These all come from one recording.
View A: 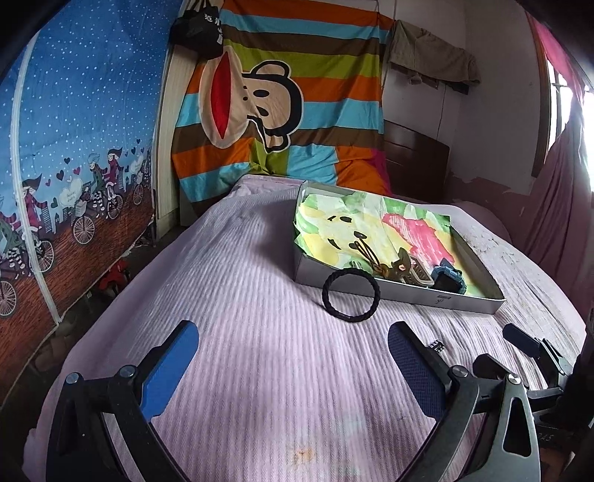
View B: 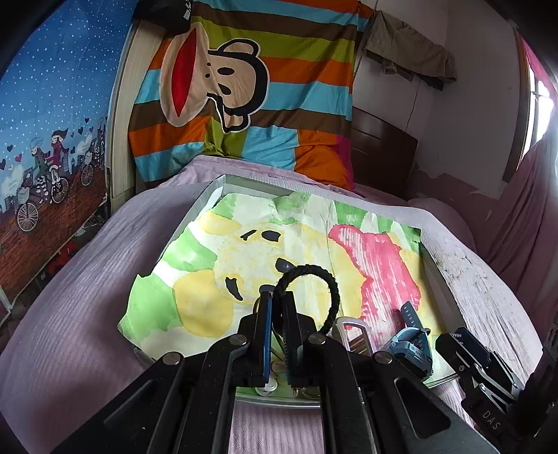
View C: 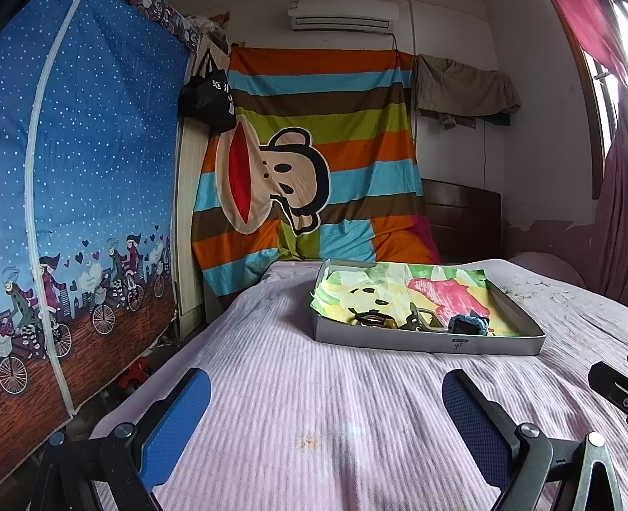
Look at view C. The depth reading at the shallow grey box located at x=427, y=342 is 30 centimetres.
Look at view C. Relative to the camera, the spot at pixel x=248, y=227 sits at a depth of 135 centimetres.
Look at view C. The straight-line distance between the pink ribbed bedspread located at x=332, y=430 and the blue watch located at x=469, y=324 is 24 centimetres.
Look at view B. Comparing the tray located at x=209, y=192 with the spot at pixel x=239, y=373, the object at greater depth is the tray located at x=209, y=192.
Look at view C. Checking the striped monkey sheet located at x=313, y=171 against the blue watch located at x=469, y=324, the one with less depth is the blue watch.
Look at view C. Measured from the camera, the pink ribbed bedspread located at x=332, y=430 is 18 centimetres away.
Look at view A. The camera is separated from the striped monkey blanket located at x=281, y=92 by 117 centimetres.
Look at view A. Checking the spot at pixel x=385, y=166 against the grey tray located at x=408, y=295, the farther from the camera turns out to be the spot at pixel x=385, y=166.
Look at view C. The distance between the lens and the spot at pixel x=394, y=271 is 54 centimetres.
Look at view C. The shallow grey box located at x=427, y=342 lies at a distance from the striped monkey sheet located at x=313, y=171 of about 144 centimetres.
